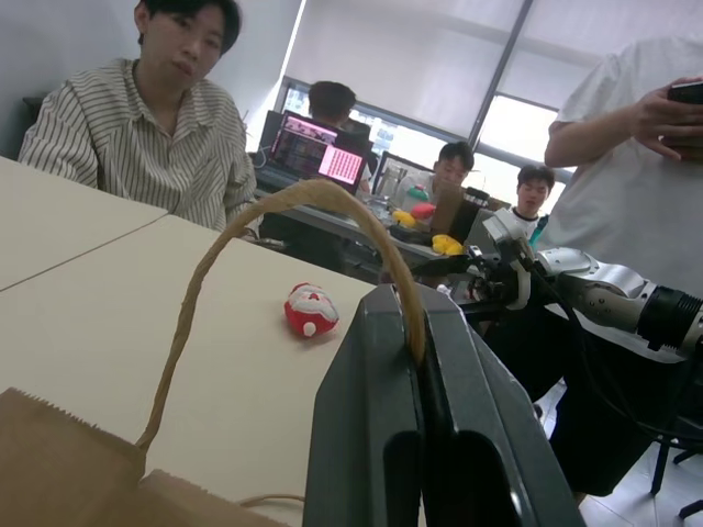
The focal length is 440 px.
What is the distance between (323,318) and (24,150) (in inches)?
29.76

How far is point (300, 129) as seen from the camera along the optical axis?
4.143 feet

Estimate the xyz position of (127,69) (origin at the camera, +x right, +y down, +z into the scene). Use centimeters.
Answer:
(-48.1, -42.3, 90.9)

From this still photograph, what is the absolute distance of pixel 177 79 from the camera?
88.7cm

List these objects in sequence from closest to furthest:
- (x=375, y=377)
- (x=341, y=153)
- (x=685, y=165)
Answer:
(x=375, y=377) → (x=685, y=165) → (x=341, y=153)

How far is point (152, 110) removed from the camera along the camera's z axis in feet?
3.016

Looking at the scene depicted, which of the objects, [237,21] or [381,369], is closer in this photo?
[381,369]

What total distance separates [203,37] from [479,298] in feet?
2.501

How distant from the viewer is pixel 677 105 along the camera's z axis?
726 mm

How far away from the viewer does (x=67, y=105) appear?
859 mm

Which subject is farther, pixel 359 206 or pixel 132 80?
pixel 132 80

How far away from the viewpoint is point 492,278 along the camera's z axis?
0.450 metres

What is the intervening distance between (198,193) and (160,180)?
94 mm

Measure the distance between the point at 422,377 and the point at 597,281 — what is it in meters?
0.424

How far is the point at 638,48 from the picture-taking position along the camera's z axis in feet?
2.894

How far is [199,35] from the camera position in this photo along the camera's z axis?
33.29 inches

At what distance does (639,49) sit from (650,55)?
1.00 inches

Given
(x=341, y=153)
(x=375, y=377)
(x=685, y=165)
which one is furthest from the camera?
(x=341, y=153)

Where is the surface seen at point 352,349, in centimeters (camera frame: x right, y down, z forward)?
(0.0, 1.4, 7.2)

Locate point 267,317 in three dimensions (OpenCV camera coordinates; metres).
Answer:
(-0.105, 0.063, 0.534)

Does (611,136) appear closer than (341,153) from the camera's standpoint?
Yes

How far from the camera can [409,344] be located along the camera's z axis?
0.068 metres

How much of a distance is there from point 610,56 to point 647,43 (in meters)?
0.067
